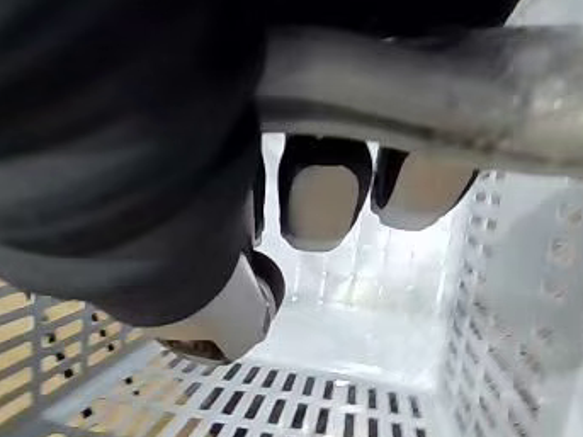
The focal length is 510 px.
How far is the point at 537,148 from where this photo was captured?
6.6cm

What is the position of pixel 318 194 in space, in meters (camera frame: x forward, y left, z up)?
(0.096, -0.005, 0.004)

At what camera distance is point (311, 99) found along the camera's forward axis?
6.5 cm

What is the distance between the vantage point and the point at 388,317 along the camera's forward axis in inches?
15.23

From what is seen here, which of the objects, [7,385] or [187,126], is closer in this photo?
[187,126]

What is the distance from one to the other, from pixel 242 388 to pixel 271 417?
3.1 centimetres

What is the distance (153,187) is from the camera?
2.23 inches

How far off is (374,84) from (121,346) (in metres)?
0.282

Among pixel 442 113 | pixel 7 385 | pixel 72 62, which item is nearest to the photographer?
pixel 72 62

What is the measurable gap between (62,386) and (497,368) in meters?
0.219

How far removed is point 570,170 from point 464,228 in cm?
30.1

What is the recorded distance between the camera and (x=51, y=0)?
0.042 metres

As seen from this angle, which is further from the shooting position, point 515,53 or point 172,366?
point 172,366

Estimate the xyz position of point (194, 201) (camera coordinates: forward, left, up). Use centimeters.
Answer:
(6.3, 1.2, 0.2)

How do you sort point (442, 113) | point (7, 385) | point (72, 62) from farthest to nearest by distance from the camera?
point (7, 385) → point (442, 113) → point (72, 62)

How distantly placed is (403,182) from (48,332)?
0.224 m

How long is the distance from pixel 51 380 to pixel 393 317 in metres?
0.241

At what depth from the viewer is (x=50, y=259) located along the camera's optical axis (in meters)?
0.063

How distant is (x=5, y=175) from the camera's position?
0.051m

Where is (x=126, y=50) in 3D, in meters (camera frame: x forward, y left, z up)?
(0.047, 0.015, 0.015)

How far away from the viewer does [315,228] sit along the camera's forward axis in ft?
0.342

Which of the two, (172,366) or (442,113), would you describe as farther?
(172,366)

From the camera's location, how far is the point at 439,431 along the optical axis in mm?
289
